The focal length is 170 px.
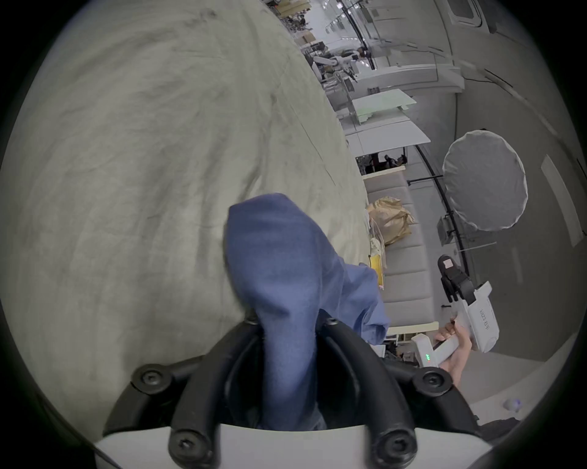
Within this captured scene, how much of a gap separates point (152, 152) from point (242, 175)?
0.056 m

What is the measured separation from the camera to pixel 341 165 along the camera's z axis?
46.2cm

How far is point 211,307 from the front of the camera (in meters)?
0.068

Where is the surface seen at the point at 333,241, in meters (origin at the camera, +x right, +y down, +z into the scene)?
(0.059, 0.010, 0.254)

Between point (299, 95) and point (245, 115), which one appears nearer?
point (245, 115)

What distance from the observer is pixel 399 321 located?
0.800m

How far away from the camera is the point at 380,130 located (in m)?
2.718

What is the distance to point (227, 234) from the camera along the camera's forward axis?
0.086 metres

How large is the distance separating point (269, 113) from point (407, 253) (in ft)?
3.587

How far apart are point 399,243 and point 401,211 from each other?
21.5cm

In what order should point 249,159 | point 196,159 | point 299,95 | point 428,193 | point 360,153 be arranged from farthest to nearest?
1. point 428,193
2. point 360,153
3. point 299,95
4. point 249,159
5. point 196,159

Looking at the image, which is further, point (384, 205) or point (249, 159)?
point (384, 205)

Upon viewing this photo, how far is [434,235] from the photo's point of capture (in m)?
5.823

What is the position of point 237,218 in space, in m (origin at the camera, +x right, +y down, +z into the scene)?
(-0.029, -0.009, 0.087)

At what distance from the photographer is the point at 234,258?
0.277 feet

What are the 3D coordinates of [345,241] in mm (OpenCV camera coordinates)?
(98, 11, 326)

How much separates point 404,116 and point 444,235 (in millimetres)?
5027

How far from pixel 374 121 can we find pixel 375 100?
2.232 feet

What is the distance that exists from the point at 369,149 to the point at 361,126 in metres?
1.011

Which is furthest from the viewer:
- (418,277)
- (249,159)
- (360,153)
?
(360,153)

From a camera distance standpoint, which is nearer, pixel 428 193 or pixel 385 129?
pixel 385 129

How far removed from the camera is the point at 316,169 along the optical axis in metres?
0.241

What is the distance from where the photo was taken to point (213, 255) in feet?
0.242
